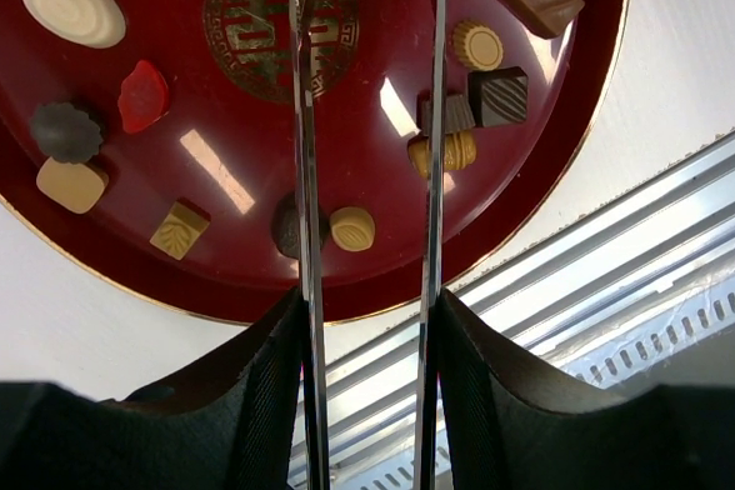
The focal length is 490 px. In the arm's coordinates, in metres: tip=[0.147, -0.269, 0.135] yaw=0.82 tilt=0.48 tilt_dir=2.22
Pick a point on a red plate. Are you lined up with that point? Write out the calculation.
Red plate: pixel (541, 115)
Going straight down, the gripper lands at: (350, 188)
Error right in the image ≈ 0.098 m
Error up in the image ≈ 0.038 m
Image right, in the arm's axes = (cos(yaw), sin(yaw)) = (cos(0.82), sin(0.82)) = (0.682, 0.731)
Image up, in the arm's axes = (-sin(yaw), cos(yaw)) = (-0.731, 0.682)
Move = error right × image right + error up × image up = 0.098 × (0.682, 0.731) + 0.038 × (-0.731, 0.682) = (0.039, 0.098) m
Target = tip + move = (0.147, -0.269) + (0.039, 0.098) = (0.186, -0.171) m
Length of the move = √(0.039² + 0.098²) = 0.105 m
Lined up (within 0.02 m)? 0.105 ≥ 0.02, so no
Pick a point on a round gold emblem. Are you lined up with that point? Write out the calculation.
Round gold emblem: pixel (260, 21)
Going straight down, the gripper lands at: (350, 188)
Error right in the image ≈ -0.040 m
Error up in the image ≈ 0.081 m
Image right, in the arm's axes = (cos(yaw), sin(yaw)) = (cos(0.82), sin(0.82)) = (0.682, 0.731)
Image up, in the arm's axes = (-sin(yaw), cos(yaw)) = (-0.731, 0.682)
Move = error right × image right + error up × image up = -0.040 × (0.682, 0.731) + 0.081 × (-0.731, 0.682) = (-0.086, 0.026) m
Target = tip + move = (0.147, -0.269) + (-0.086, 0.026) = (0.061, -0.243) m
Length of the move = √((-0.086)² + 0.026²) = 0.090 m
Lined up (within 0.02 m)? 0.090 ≥ 0.02, so no
